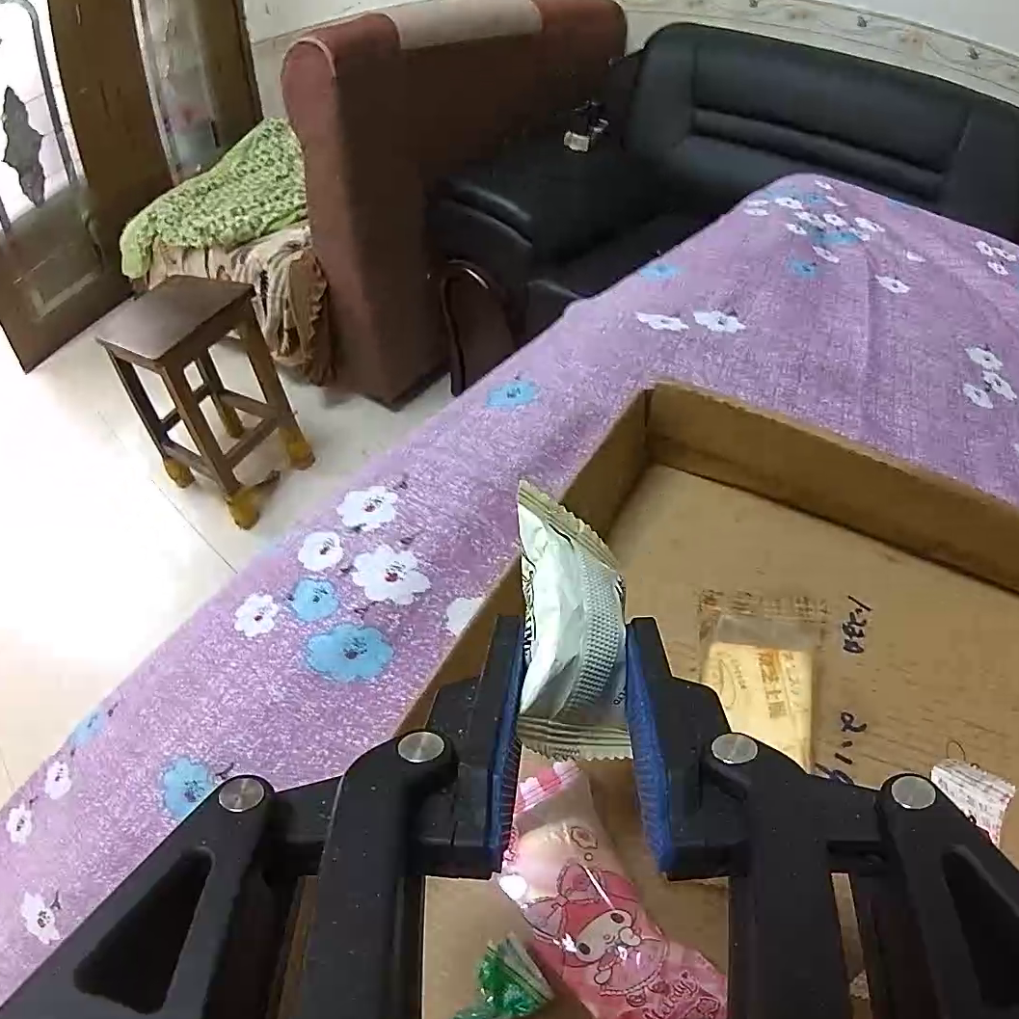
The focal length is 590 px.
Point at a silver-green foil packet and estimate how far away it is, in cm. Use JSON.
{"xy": [566, 624], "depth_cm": 10.5}
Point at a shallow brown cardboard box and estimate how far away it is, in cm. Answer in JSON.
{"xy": [870, 508], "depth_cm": 20.4}
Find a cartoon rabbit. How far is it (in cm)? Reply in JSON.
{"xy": [619, 932], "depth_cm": 10.8}
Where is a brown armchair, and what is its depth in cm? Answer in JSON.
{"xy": [426, 161], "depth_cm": 107.3}
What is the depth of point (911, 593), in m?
0.193
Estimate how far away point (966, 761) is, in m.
0.146
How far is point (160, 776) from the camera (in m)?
0.141
